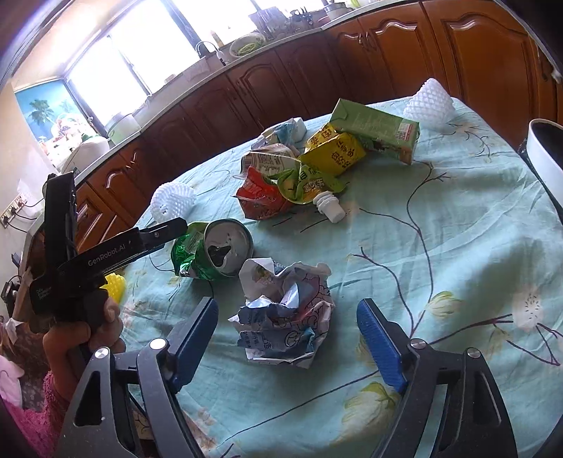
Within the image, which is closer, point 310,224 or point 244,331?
point 244,331

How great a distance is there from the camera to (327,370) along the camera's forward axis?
10.9cm

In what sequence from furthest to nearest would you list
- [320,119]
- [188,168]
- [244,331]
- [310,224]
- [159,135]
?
[188,168] → [159,135] → [320,119] → [310,224] → [244,331]

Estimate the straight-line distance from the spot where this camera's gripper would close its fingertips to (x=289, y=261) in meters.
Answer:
0.055

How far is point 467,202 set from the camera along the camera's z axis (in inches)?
5.08

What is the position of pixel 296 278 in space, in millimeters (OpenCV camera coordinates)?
(6, 21, 122)

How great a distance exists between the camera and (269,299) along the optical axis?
0.111 meters

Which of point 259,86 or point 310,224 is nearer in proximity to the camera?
point 310,224

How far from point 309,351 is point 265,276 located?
0.049m

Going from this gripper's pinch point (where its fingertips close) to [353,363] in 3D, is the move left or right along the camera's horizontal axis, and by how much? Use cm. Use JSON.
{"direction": "right", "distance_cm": 3.7}

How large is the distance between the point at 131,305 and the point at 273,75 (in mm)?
1449

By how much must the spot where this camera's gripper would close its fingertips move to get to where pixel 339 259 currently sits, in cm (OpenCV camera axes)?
(3.9, -2.3, 3.0)

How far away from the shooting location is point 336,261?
159 mm

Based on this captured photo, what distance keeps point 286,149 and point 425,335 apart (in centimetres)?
24.3

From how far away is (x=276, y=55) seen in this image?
0.999 m

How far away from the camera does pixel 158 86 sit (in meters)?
1.383

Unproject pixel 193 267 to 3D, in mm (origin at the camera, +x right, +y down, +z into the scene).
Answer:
(-82, 22, 178)

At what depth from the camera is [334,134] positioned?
0.651 ft

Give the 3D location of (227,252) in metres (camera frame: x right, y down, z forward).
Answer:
(-0.052, 0.010, 0.186)

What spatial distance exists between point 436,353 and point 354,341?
0.058 meters

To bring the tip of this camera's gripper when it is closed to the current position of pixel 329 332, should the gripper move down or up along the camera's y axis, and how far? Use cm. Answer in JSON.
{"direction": "down", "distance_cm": 2.0}

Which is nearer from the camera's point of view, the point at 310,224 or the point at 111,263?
the point at 111,263

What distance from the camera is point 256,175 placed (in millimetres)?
202

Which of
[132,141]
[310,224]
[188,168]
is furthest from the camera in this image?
[188,168]

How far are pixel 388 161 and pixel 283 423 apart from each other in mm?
248

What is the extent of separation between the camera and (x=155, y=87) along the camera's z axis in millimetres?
1382

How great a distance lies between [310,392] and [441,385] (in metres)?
0.074
